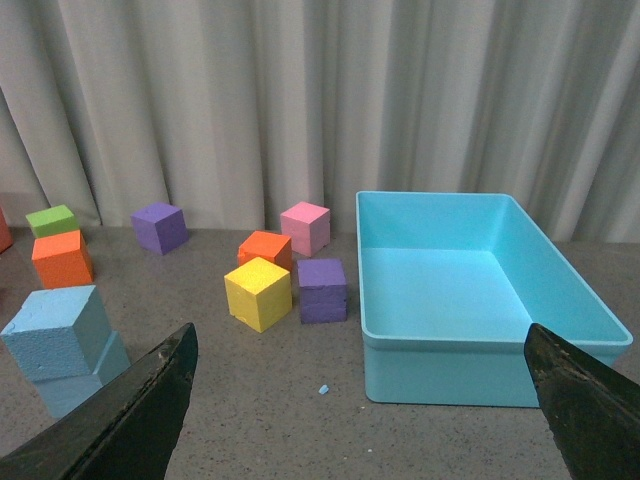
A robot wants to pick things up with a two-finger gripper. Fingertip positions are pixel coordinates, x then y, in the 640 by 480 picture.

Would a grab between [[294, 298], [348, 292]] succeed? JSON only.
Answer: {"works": true}

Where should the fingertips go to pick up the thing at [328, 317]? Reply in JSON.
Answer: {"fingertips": [[288, 286], [354, 290]]}

